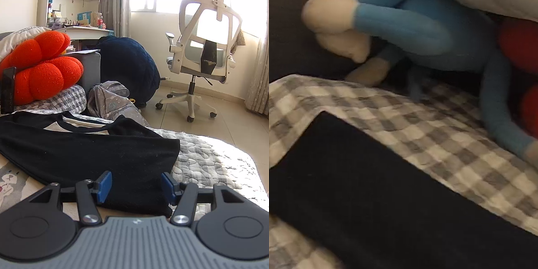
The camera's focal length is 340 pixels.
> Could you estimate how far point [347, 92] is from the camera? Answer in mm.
327 millimeters
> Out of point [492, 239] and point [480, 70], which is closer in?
point [492, 239]
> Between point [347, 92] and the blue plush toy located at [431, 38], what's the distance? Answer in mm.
102 millimeters
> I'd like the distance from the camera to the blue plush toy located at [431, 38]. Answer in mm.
344 millimeters
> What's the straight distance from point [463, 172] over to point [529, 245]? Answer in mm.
94 millimeters
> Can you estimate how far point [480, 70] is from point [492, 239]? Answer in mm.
289 millimeters
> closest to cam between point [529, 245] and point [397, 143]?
point [529, 245]
